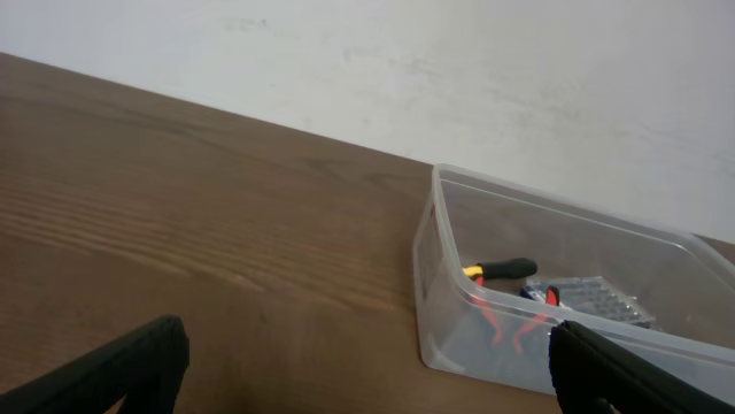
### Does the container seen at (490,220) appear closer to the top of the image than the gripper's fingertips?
yes

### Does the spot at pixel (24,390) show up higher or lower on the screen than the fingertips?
lower

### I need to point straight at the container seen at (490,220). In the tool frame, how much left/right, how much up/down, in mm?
132 mm right, 118 mm down

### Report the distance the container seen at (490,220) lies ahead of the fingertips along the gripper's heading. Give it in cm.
approximately 28.8 cm

